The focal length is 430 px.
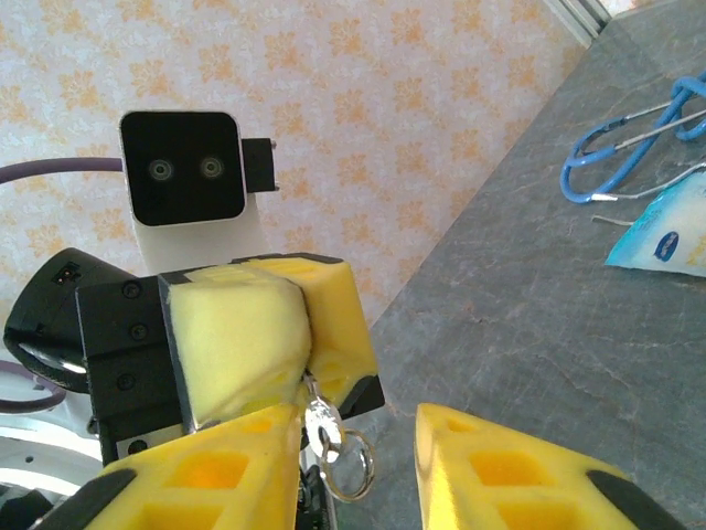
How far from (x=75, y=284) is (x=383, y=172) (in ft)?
1.749

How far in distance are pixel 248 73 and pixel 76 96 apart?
0.770 feet

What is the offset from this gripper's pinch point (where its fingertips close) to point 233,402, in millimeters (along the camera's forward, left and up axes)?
(0, 27, 4)

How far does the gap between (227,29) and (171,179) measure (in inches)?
20.90

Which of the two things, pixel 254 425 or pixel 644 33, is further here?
pixel 644 33

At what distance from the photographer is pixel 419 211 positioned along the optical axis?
2.348 feet

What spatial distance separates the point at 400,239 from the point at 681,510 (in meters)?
0.530

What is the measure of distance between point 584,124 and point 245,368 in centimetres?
54.6

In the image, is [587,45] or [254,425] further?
[587,45]

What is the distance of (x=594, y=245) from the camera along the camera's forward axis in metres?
0.393

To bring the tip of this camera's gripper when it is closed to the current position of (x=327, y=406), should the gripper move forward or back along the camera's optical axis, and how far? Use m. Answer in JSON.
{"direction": "forward", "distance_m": 0.022}

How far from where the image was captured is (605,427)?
0.291 metres

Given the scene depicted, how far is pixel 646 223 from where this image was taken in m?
0.344

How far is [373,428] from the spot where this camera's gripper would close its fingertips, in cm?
45.5

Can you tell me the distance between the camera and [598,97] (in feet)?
1.707

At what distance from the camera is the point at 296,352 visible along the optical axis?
0.297 feet

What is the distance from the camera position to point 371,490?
45.5cm

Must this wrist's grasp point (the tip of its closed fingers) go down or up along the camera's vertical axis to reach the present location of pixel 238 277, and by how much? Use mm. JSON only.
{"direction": "up", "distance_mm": 31}

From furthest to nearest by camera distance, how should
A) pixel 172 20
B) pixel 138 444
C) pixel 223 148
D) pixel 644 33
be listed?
pixel 172 20 > pixel 644 33 > pixel 223 148 > pixel 138 444

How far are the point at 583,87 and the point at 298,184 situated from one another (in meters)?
0.418

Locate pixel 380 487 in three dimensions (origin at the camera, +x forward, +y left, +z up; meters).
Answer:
(0.446, -0.023, -0.235)

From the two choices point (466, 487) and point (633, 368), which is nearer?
point (466, 487)

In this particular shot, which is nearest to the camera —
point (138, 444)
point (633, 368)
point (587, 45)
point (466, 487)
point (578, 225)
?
point (466, 487)

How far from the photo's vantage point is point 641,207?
1.219 feet

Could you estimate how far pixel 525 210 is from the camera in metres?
0.513

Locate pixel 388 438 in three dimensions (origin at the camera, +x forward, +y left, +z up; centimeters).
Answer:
(48.0, -3.5, -19.8)

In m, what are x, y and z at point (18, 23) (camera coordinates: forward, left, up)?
(0.551, 0.436, 0.305)
